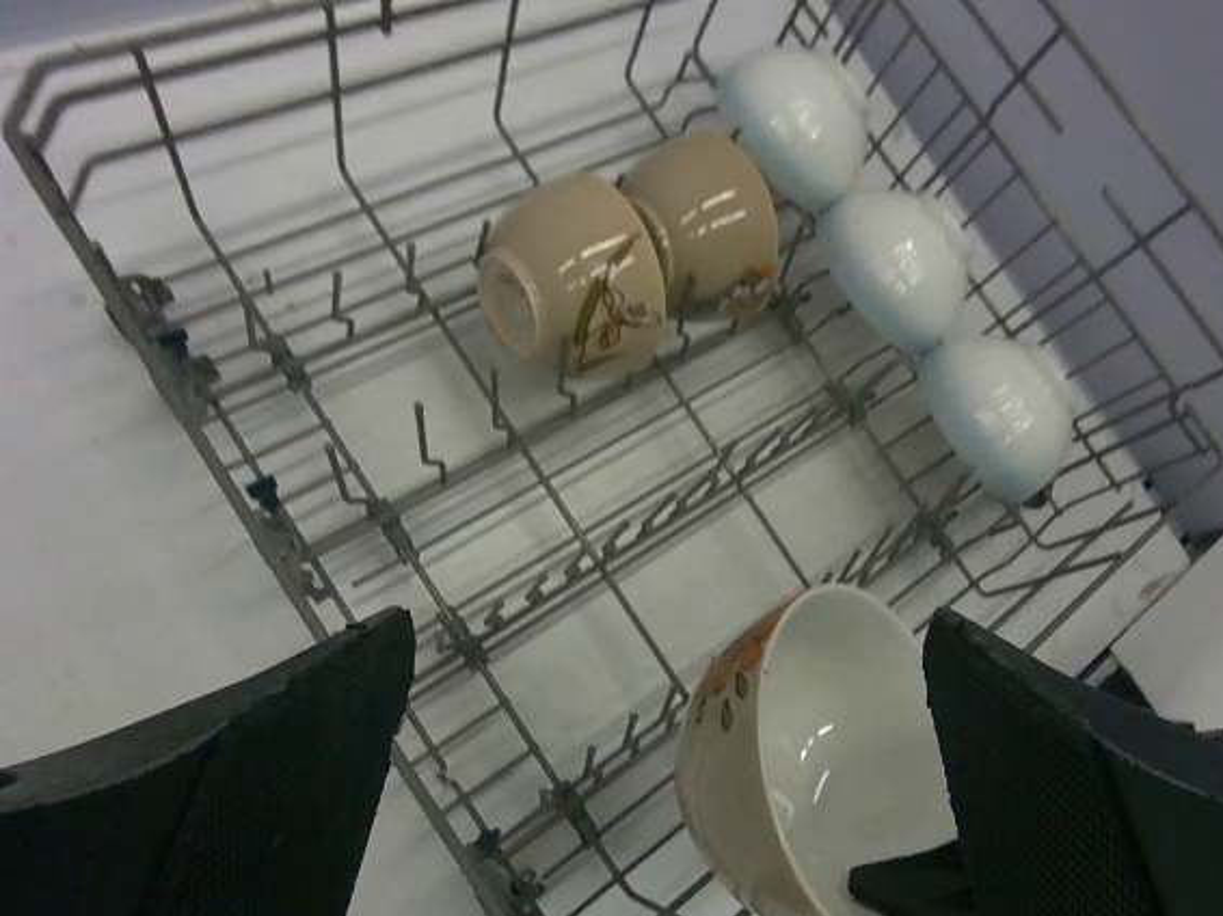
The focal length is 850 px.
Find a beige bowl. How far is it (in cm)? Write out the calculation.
Position in the image: (569, 281)
Edges: (571, 176), (571, 372)
Apparent span = 372 - 176 = 196 px
Real span ≈ 10.5 cm
Distance = focal length × real span / apparent span = 850 × 10.5 / 196 = 45.5 cm
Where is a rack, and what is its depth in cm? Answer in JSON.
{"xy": [275, 184], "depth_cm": 52.0}
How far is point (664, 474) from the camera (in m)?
0.556
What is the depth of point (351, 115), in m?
0.548
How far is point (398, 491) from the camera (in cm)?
49.7
